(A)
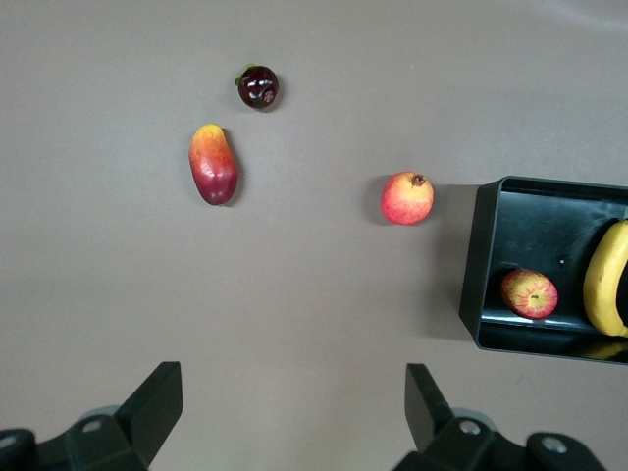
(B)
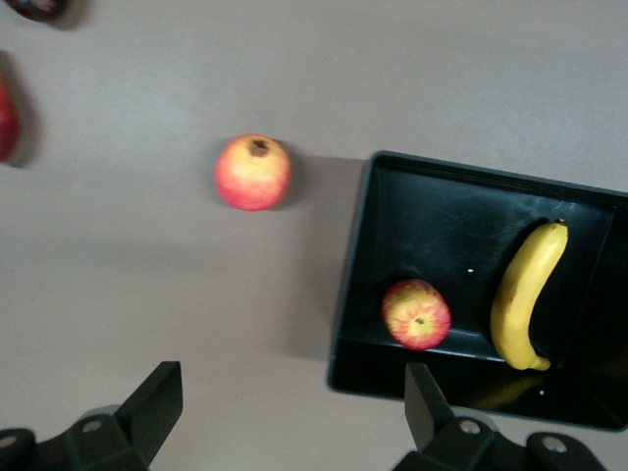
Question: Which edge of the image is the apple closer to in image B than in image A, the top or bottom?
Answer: bottom

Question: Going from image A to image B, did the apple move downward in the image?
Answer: yes

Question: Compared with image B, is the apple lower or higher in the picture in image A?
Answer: higher

